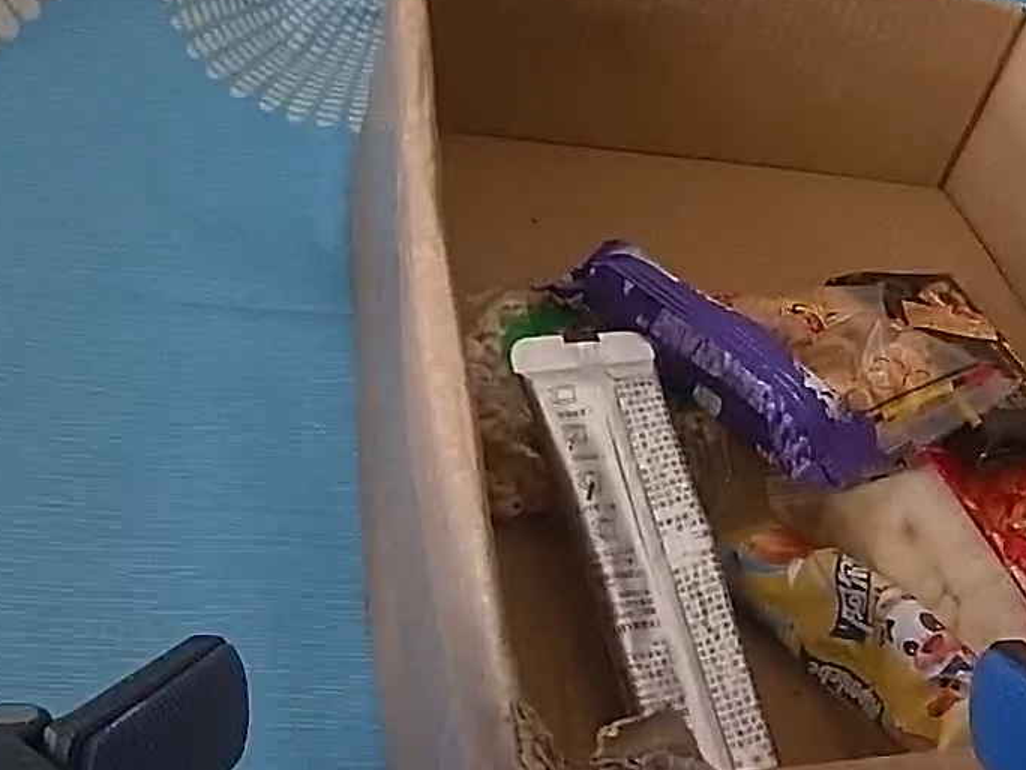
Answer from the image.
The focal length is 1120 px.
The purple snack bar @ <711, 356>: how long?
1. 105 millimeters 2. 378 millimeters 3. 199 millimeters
1.
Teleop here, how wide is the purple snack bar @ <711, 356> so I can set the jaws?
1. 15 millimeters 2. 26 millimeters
2.
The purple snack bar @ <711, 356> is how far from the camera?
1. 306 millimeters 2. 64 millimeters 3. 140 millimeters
1.
